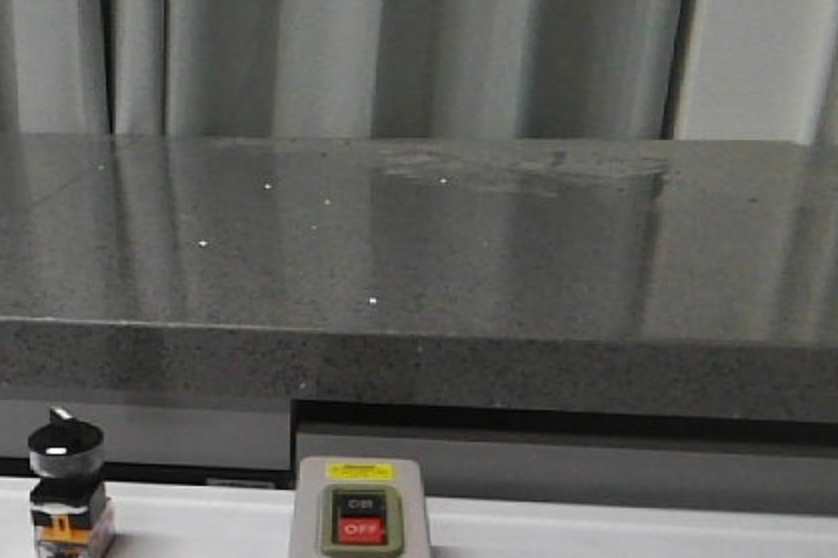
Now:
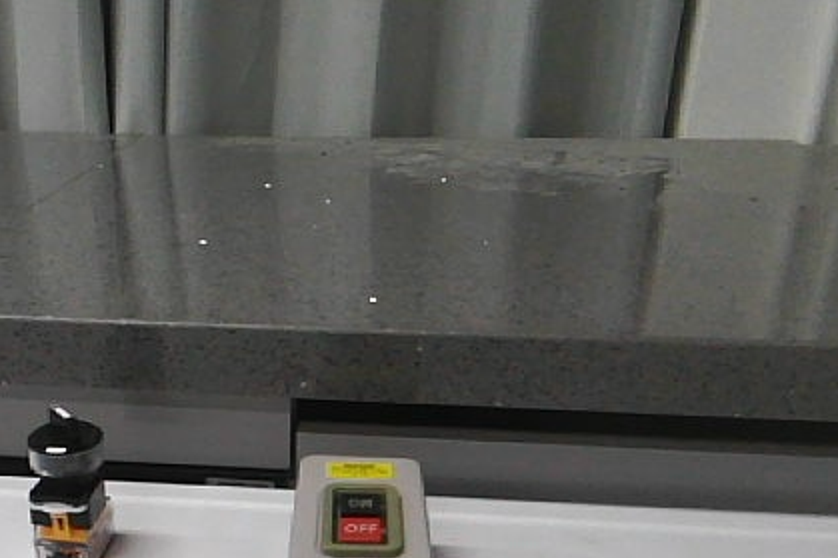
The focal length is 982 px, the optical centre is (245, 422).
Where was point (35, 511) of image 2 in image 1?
[35, 511]
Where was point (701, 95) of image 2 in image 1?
[700, 96]
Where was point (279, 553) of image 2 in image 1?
[278, 553]
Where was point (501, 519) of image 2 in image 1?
[500, 519]
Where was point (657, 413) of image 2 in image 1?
[655, 414]
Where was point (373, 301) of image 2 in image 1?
[372, 301]
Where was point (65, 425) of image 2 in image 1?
[65, 425]
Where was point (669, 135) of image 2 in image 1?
[667, 136]
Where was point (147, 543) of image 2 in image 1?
[147, 543]
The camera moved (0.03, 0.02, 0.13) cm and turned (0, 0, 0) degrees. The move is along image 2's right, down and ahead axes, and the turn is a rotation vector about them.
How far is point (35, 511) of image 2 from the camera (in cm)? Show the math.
In image 1: (35, 511)
Lens distortion: small
Without the rotation = (35, 511) rotated by (0, 0, 0) degrees = (35, 511)
Disparity in x = 35 − 35 = 0 px, too small to triangulate
Estimated depth ≈ 45.5 cm
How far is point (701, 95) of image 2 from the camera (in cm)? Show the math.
In image 1: (700, 96)
Lens distortion: small
Without the rotation = (700, 96) rotated by (0, 0, 0) degrees = (700, 96)
Disparity in x = 700 − 701 = -1 px, too small to triangulate
Estimated depth ≈ 101.3 cm
